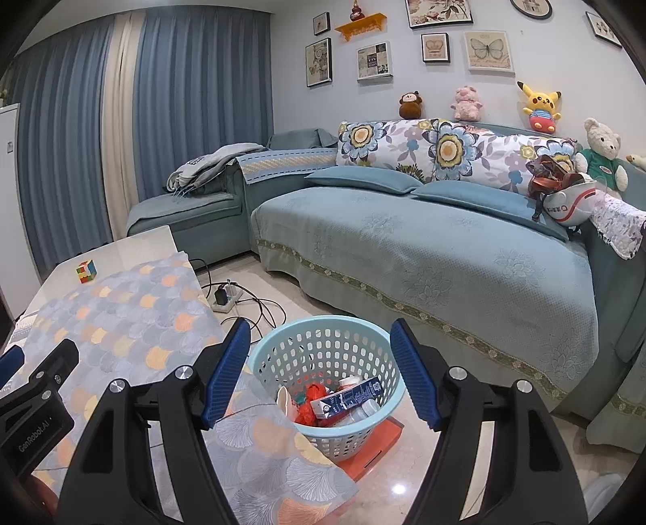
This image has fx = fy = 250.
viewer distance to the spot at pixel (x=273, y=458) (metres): 0.185
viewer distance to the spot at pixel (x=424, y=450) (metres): 0.473
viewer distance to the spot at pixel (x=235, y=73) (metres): 1.946
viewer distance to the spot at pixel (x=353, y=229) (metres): 0.820
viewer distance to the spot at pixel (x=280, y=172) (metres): 1.322
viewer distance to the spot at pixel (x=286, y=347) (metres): 0.484
